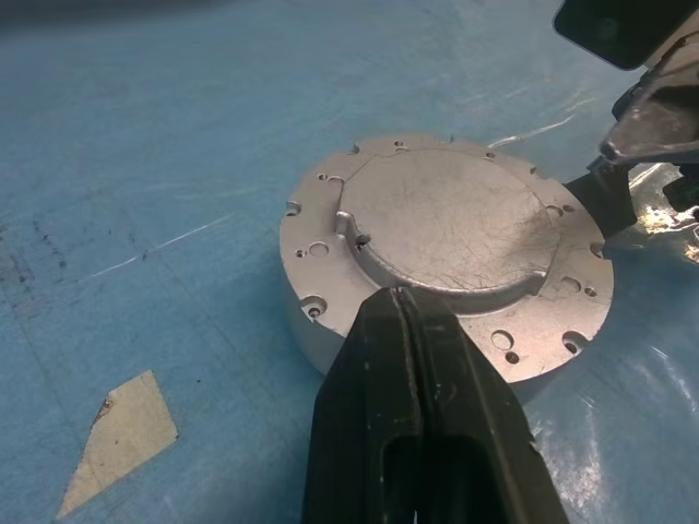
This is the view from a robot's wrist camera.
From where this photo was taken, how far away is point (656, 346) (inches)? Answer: Somewhere near 5.9 inches.
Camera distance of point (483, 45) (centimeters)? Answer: It's about 32.8 centimeters away.
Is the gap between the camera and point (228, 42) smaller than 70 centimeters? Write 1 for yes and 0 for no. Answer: 1
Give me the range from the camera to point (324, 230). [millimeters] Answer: Estimated at 126 millimeters.
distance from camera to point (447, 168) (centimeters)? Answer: Maybe 14.1 centimeters.
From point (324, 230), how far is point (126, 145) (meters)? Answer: They're about 0.141 meters apart.
